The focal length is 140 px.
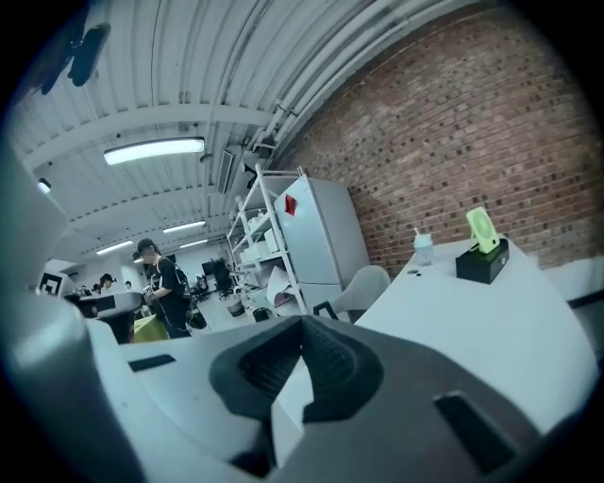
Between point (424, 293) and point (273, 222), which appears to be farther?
point (273, 222)

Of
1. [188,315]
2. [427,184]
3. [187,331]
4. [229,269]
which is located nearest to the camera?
[427,184]

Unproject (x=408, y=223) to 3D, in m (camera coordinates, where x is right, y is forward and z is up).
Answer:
(0.895, 1.051, 0.174)

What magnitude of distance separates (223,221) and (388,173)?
14.475 ft

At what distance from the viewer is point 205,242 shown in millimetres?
4081

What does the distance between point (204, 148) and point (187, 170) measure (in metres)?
1.036

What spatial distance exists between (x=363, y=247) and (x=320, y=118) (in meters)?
1.594

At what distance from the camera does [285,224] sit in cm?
133.3

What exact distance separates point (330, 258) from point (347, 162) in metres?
1.035

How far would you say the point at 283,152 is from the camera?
204.9cm

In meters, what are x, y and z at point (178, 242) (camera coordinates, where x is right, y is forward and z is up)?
(-3.787, 3.572, 0.021)

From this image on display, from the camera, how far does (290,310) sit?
1957 mm

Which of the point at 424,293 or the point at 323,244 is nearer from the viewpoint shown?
the point at 424,293

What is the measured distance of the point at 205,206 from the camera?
3047mm

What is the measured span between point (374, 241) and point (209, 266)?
4.500 metres

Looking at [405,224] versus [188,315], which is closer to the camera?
[405,224]

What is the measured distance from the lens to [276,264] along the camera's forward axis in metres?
2.431

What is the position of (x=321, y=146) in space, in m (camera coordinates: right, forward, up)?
(0.221, 1.509, 1.157)

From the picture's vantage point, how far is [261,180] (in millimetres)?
1404

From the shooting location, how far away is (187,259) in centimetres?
370.4

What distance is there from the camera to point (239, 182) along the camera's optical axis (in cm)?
254.6

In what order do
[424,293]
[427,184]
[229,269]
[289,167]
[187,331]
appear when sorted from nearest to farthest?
[424,293], [427,184], [187,331], [289,167], [229,269]

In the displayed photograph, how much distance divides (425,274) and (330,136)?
5.298 feet
